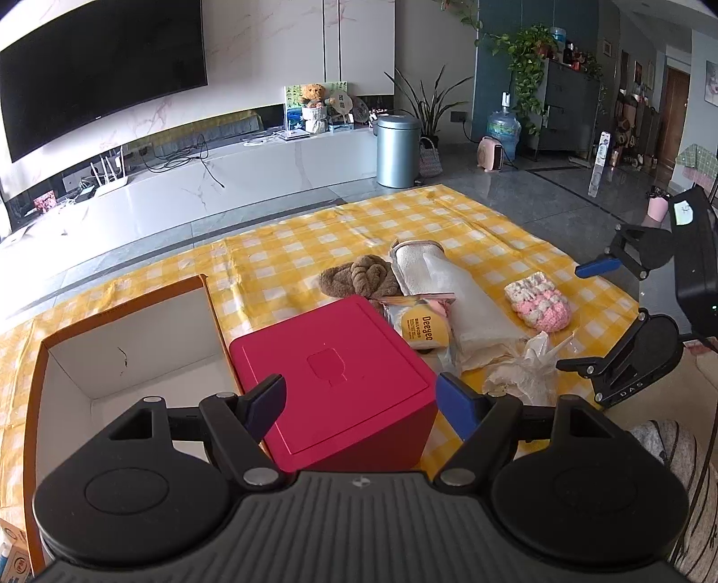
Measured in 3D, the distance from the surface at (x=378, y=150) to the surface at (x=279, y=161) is 0.54 m.
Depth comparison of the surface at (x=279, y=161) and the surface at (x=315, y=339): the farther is the surface at (x=279, y=161).
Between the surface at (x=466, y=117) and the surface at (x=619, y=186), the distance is 1.56 m.
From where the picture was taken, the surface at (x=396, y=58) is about 1.72 m away.
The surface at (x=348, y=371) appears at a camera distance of 0.21 m.
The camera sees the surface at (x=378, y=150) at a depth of 1.73 m.
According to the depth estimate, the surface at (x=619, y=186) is 2.22 m from the camera.
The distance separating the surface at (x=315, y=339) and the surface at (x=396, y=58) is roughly 2.17 m.
